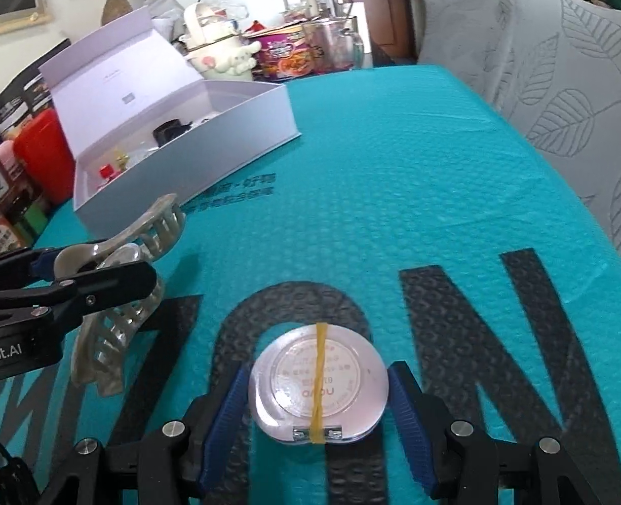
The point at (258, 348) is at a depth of 15 cm.
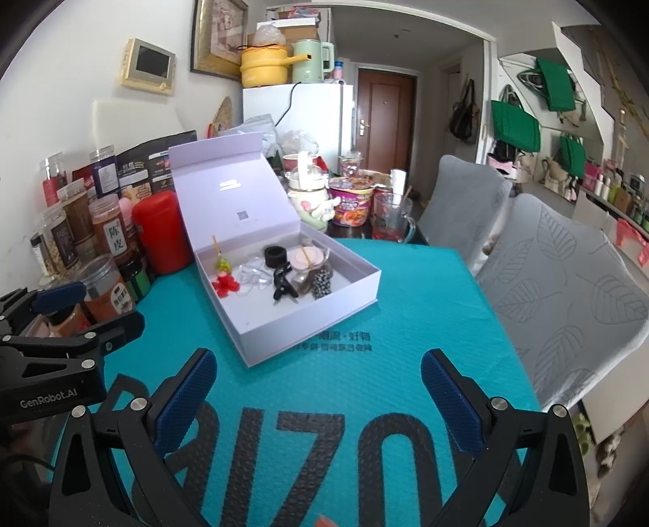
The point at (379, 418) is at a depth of 23 cm.
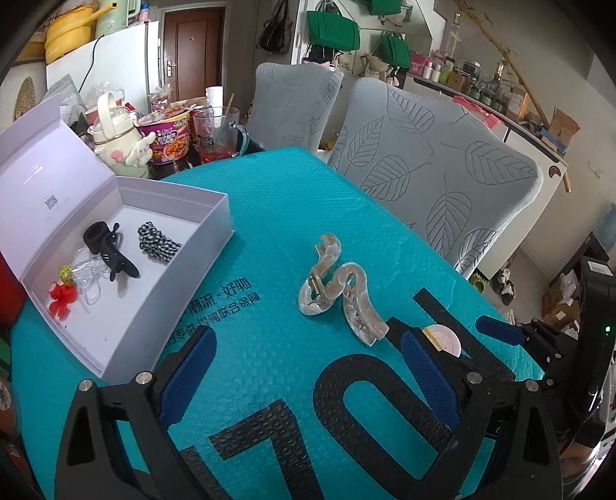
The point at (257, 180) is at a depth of 35 cm.
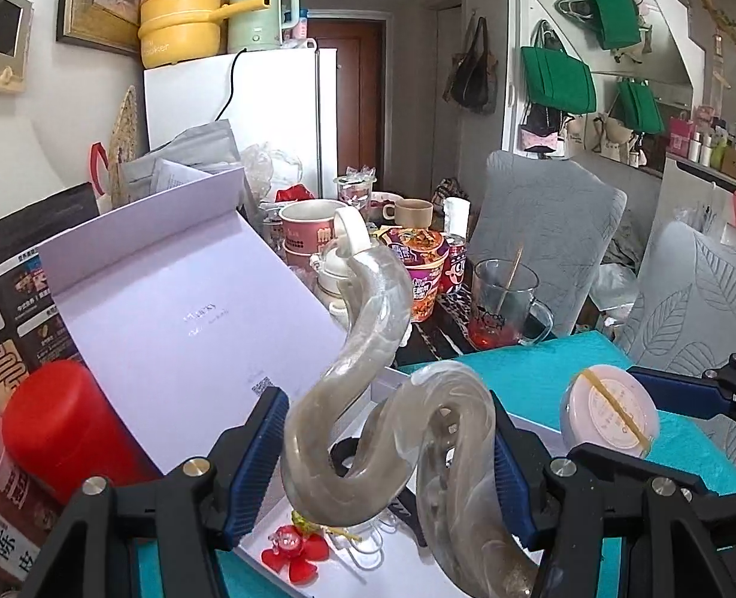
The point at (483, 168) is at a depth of 207 cm.
